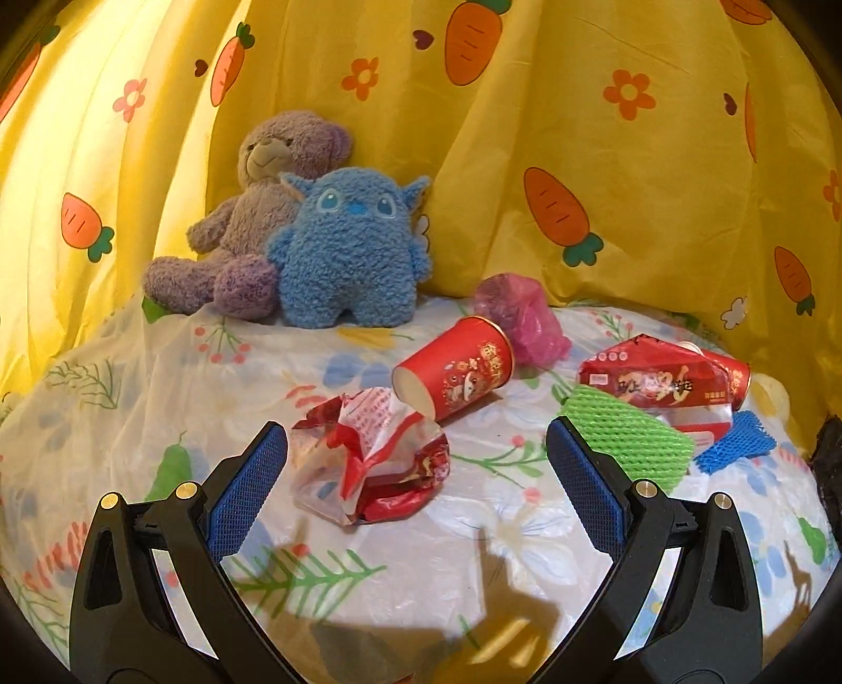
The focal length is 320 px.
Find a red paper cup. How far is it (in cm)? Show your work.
Pixel: (469, 359)
Edge pixels: (432, 340), (476, 400)
Size in the image = sqrt((476 - 432)^2 + (400 - 340)^2) = 74 px
True size: about 5.9 cm
Distance from the camera = focal length * true size / size in the image = 320 * 5.9 / 74 = 25.5 cm
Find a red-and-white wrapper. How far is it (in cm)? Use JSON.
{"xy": [369, 459], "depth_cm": 14.4}
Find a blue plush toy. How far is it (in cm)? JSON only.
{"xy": [349, 252], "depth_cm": 34.0}
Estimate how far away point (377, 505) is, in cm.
16.7
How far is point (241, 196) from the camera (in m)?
0.43
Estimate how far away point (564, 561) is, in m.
0.14
